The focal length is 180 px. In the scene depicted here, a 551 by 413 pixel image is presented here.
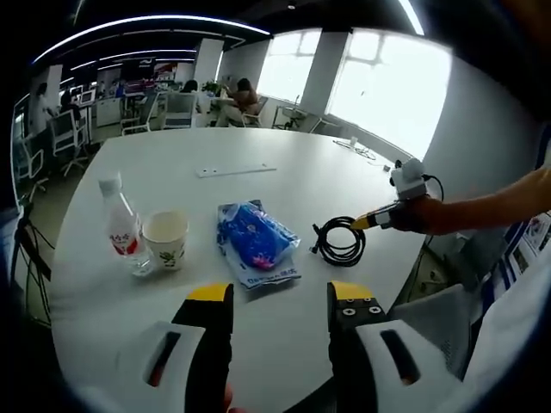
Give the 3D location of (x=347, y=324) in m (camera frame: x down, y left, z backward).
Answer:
(0.054, -0.030, -0.065)

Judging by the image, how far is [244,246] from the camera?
0.32 m

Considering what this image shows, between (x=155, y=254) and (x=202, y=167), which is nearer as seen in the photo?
(x=155, y=254)

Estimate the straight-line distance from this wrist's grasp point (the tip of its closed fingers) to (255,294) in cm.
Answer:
17.4

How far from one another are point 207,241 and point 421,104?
8.845 feet

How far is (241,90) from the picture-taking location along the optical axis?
8.369ft

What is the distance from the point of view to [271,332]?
0.22 m

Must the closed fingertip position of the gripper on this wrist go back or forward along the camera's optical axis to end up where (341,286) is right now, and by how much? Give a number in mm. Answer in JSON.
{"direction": "back", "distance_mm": 25}

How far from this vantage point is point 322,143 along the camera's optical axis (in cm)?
127.5

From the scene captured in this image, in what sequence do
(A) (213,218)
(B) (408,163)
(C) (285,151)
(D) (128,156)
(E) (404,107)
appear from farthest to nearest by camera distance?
(E) (404,107), (C) (285,151), (D) (128,156), (A) (213,218), (B) (408,163)

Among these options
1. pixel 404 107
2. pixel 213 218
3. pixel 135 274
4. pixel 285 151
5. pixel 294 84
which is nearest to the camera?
pixel 135 274

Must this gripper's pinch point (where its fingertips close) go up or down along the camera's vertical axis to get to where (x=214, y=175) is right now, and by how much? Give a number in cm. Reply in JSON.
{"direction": "up", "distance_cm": 14.3}

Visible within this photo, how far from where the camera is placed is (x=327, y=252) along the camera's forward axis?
1.200 feet

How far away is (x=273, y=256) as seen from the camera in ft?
1.02

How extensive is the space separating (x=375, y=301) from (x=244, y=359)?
0.21 m

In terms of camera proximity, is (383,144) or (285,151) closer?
(285,151)

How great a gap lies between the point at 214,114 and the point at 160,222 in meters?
3.52

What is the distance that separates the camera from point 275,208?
471 mm

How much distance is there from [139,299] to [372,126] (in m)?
2.87

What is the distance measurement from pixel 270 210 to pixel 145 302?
1.153ft

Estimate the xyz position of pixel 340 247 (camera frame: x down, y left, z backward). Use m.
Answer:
(0.095, -0.133, -0.385)

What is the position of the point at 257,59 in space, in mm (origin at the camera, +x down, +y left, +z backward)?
(-3972, 633, -3771)

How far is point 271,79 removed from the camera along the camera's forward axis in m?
3.61

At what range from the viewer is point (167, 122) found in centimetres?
192.7

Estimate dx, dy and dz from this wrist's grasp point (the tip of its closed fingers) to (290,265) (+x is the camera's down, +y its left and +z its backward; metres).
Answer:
(0.061, -0.020, -0.196)

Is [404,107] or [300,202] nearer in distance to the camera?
[300,202]

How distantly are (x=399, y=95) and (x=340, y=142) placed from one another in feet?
4.72
